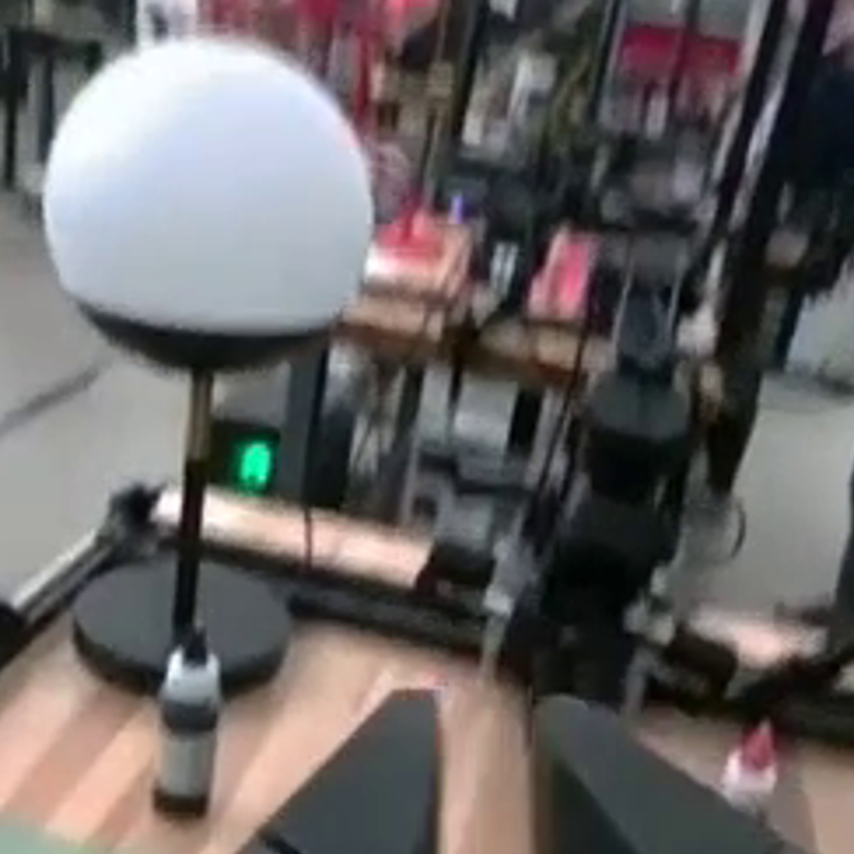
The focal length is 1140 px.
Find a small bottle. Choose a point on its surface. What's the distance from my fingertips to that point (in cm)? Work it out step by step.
Where the fingertips would meet: at (505, 753), depth ≈ 11.0 cm
Small bottle: at (194, 670), depth ≈ 63.1 cm
Ahead = object depth - fingertip depth = 63.1 - 11.0 = 52.1 cm
Right of the fingertips ≈ -12.5 cm
Down from the fingertips ≈ 4.5 cm
Total distance = √(ahead² + right² + down²) = √(52.1² + (-12.5)² + 4.5²) = 53.8 cm
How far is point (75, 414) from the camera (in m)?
3.359
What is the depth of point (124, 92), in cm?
67.9
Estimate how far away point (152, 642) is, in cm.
75.3
